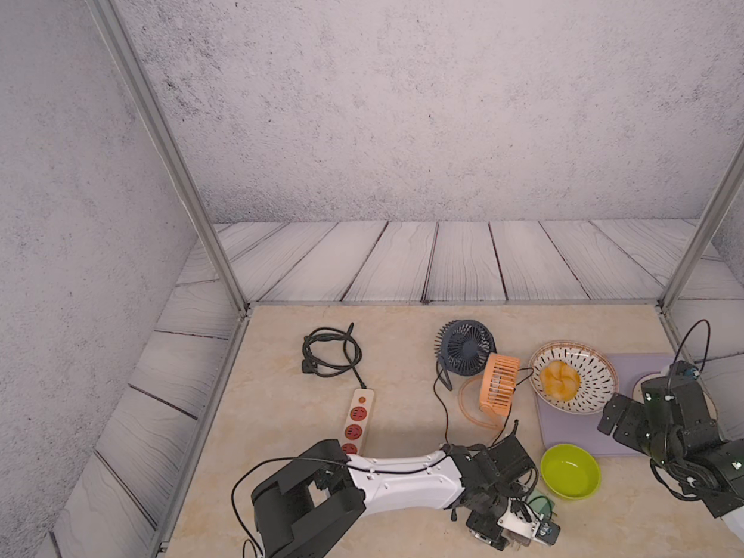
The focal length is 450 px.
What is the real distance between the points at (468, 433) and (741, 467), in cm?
57.6
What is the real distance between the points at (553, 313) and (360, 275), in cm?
53.2
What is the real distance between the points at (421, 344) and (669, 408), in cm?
68.0
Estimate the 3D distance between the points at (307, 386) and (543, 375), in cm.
55.4
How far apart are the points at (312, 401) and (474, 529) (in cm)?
48.6
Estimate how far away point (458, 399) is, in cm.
102.4
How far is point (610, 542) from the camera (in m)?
0.834
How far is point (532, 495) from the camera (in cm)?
86.9
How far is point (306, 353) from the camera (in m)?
1.065
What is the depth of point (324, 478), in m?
0.523
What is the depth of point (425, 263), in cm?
116.8
